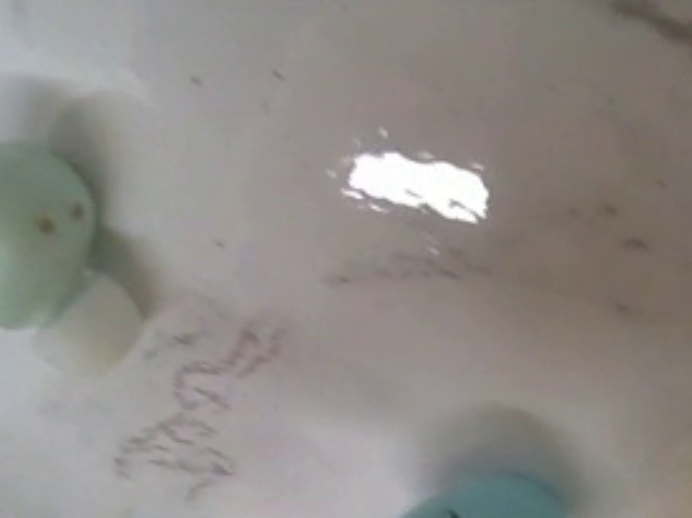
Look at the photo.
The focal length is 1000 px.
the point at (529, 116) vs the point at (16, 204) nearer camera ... The point at (529, 116)
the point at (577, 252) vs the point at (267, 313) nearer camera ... The point at (577, 252)
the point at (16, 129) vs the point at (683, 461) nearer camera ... The point at (683, 461)
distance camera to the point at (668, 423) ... 8.8 cm
